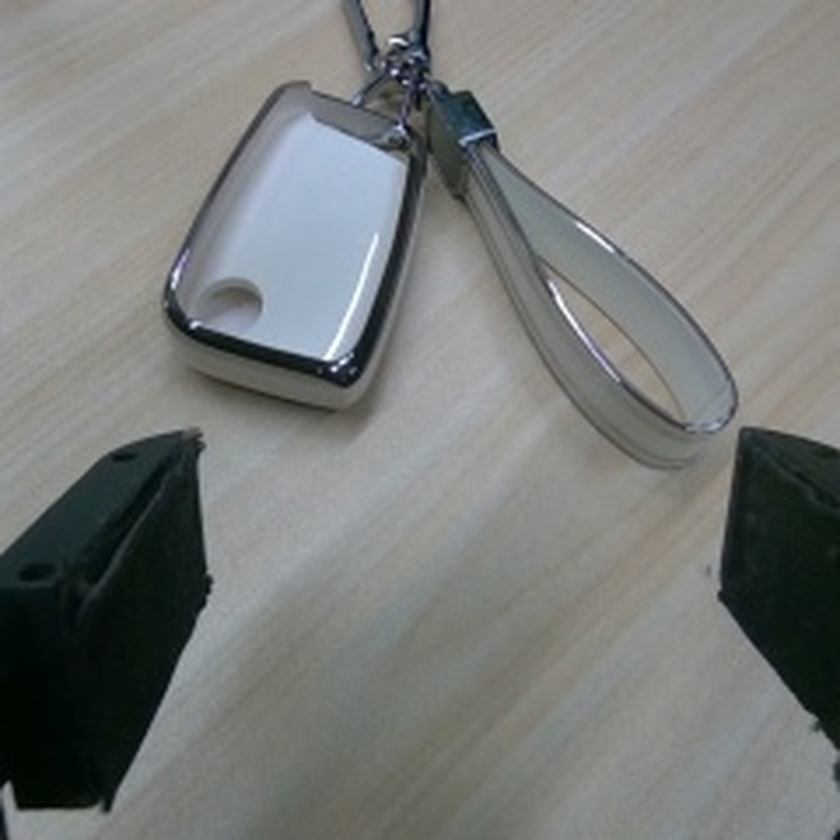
Width of the white key fob at (288,267) please. In mm, please. -> approximately 42 mm
How far does the camera sit from the white key fob at (288,267)? In mm, please. -> approximately 146 mm
